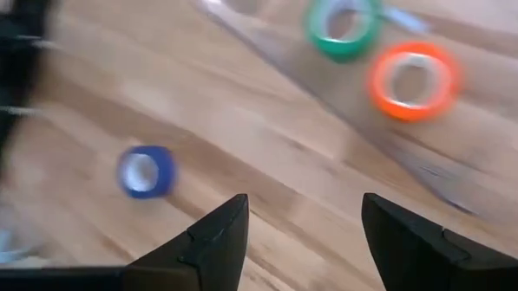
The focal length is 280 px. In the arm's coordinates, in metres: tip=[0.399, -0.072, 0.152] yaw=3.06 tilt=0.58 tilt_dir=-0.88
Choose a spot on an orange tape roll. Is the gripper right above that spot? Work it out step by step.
Orange tape roll: pixel (416, 80)
Going straight down, the gripper lands at: (368, 184)
Offset right in the image ≈ 0.040 m
Offset up in the image ≈ 0.091 m
Image right, in the arm's axes = (cos(yaw), sin(yaw)) = (cos(3.06), sin(3.06)) = (-0.997, 0.082)
Image up, in the arm's axes = (-sin(yaw), cos(yaw)) = (-0.082, -0.997)
Move = offset right × image right + offset up × image up = 0.040 × (-0.997, 0.082) + 0.091 × (-0.082, -0.997) = (-0.047, -0.087) m
Target = tip + move = (0.399, -0.072) + (-0.047, -0.087) = (0.352, -0.159) m
Length of the move = √((-0.047)² + (-0.087)²) = 0.099 m
Lined up (within 0.02 m)? 0.099 ≥ 0.02, so no
